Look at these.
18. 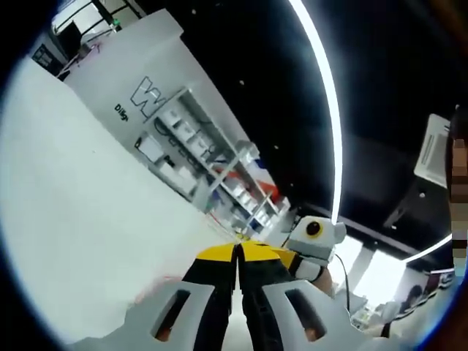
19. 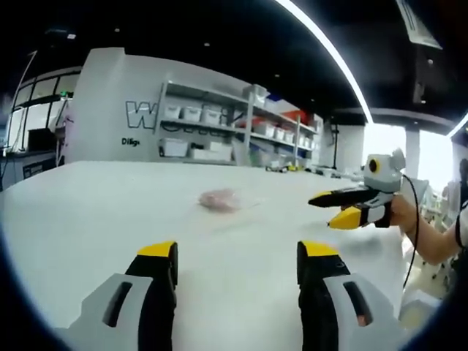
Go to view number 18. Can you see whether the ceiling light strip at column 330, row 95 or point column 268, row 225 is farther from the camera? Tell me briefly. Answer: Point column 268, row 225, by depth.
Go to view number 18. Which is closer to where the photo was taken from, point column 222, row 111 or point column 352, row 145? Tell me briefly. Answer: Point column 352, row 145, by the look of it.
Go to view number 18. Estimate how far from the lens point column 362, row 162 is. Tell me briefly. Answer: Roughly 7.2 ft from the viewpoint.
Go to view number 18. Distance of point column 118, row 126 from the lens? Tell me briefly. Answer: Point column 118, row 126 sits about 6.9 ft away.
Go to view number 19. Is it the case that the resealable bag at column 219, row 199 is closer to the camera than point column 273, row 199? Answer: yes
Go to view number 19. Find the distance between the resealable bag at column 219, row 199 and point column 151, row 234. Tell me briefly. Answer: Looks like 0.5 ft.
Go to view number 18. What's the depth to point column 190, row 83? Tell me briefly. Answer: It's roughly 7.3 ft from the lens.
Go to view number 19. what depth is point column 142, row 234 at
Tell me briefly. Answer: Close to 0.5 ft.
